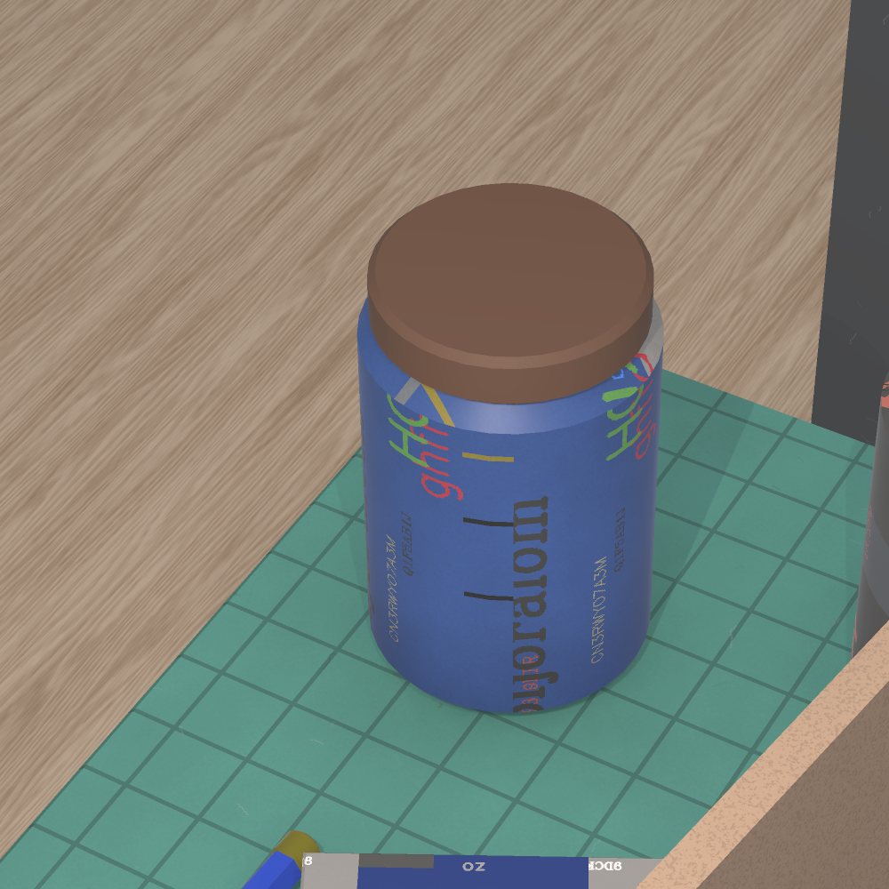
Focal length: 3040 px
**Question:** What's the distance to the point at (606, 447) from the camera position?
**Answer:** Roughly 0.736 meters from the viewpoint.

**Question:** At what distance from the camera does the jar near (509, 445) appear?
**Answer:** About 0.725 meters.

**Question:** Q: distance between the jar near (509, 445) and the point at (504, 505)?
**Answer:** About 0.020 meters.

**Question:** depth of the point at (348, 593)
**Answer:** The depth is 0.830 meters.

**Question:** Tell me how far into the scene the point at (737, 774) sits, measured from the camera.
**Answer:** That's 0.781 meters.

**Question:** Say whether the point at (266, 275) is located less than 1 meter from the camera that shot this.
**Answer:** no

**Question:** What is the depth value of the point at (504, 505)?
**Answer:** 0.739 meters from the camera.

